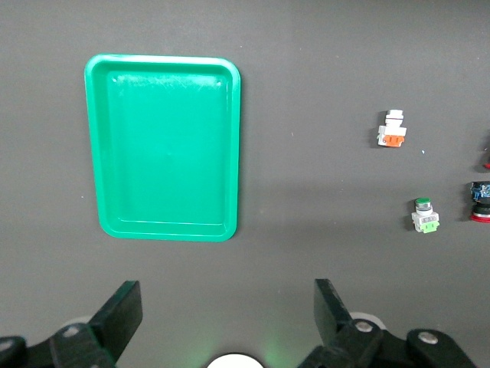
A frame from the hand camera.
Question for the scene: gripper goes 70 centimetres ahead in its facing direction — is the green tray at (164, 113) still beyond it?
Answer:
no
Before grasping, in my camera's picture, do I need to go up or down to point straight at the green tray at (164, 113)?
Answer:
For pointing at the green tray at (164, 113), the required shift in the wrist image is up.
Sideways adjustment for the green tray at (164, 113)? (Unit: centimeters)
Answer:
For the fingers to line up with the green tray at (164, 113), the hand should shift 14 centimetres left.
